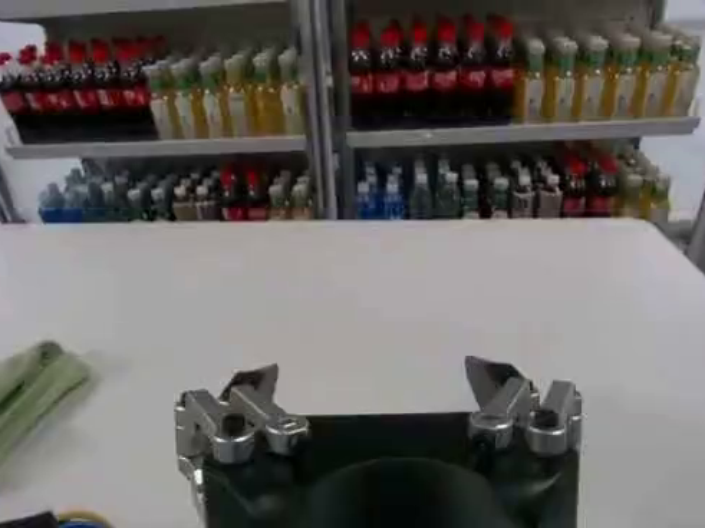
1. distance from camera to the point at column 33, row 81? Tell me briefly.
From the lens, the point at column 33, row 81 is about 1.312m away.
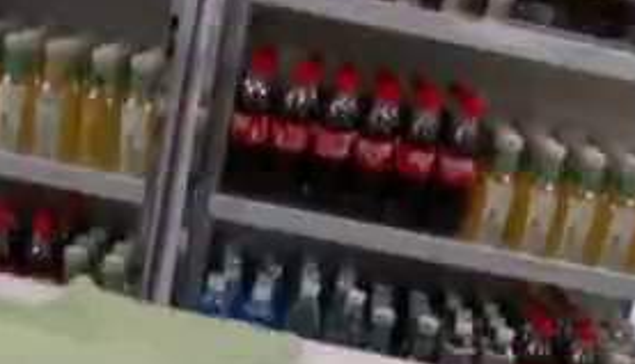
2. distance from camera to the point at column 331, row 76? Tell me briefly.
From the lens, the point at column 331, row 76 is about 1.466m away.
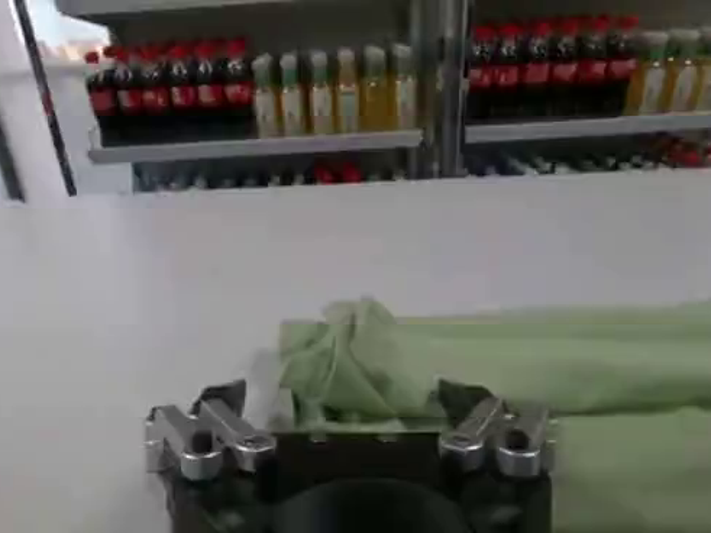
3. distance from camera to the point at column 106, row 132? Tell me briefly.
From the lens, the point at column 106, row 132 is about 1.240m away.
